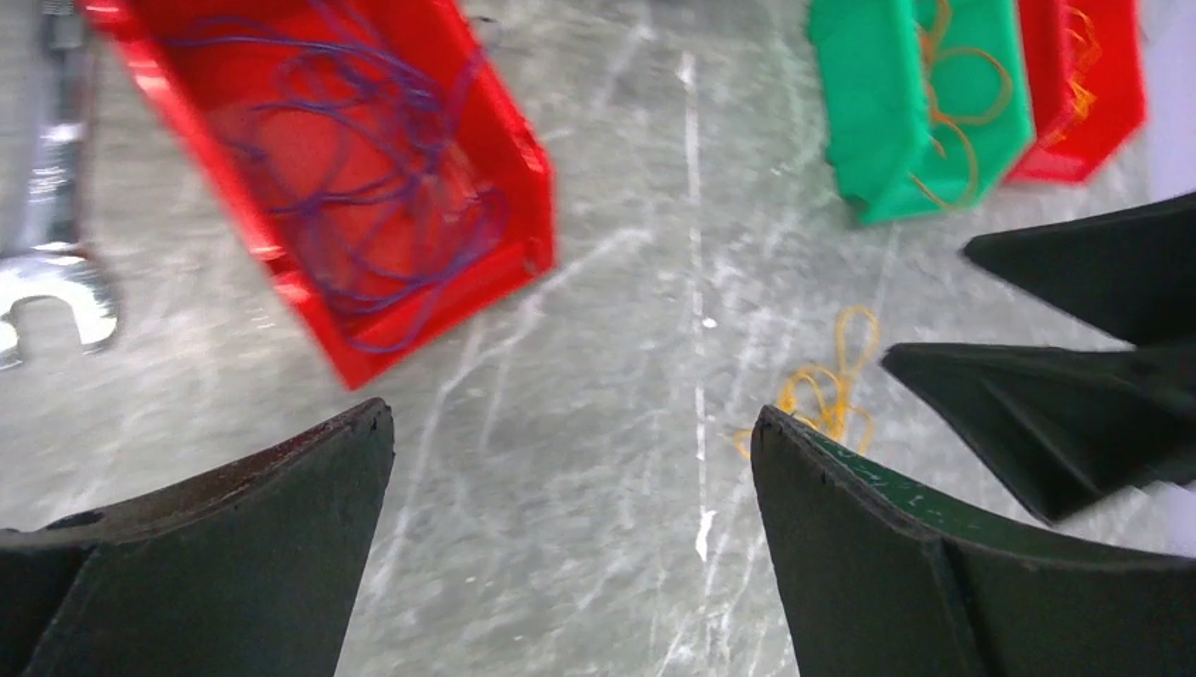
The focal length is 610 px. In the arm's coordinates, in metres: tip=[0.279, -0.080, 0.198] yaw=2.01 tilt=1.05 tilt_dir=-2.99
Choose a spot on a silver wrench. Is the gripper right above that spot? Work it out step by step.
Silver wrench: pixel (47, 264)
Where the gripper would land: (426, 404)
Gap right in the image ~ -0.156 m
Gap up in the image ~ 0.057 m
Image right, in the arm's axes = (cos(yaw), sin(yaw)) = (cos(2.01), sin(2.01)) = (-0.425, 0.905)
Image up, in the arm's axes = (-sin(yaw), cos(yaw)) = (-0.905, -0.425)
Move = gap right * image right + gap up * image up = -0.156 * (-0.425, 0.905) + 0.057 * (-0.905, -0.425) = (0.015, -0.165) m
Goal = tip + move = (0.279, -0.080) + (0.015, -0.165) = (0.294, -0.245) m
Distance to move = sqrt(0.015**2 + (-0.165)**2) = 0.166 m
Lined up (within 0.02 m)? 0.166 >= 0.02, so no
